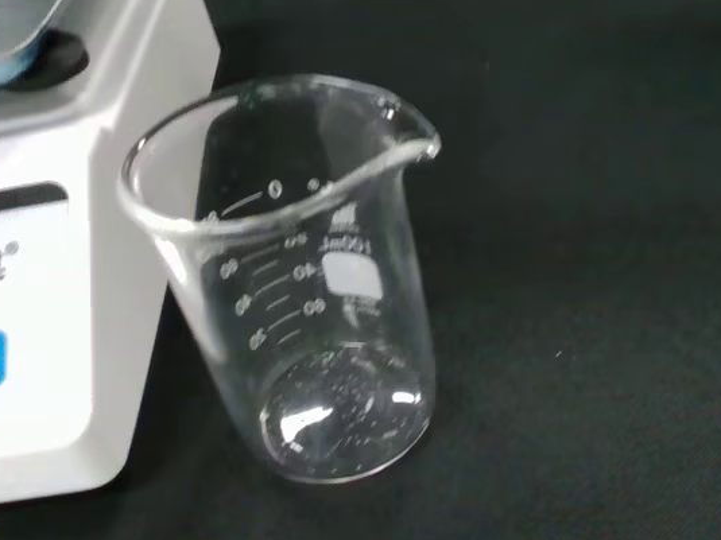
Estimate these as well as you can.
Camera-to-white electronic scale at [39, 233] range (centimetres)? 19.8 centimeters
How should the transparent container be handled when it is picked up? It should be gripped gently and steadily around its sides, as it appears to be made of fragile glass.
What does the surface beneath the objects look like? The objects rest on a dark, nearly black surface.
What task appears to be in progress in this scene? The scene suggests preparation for weighing or measuring a substance in a laboratory.
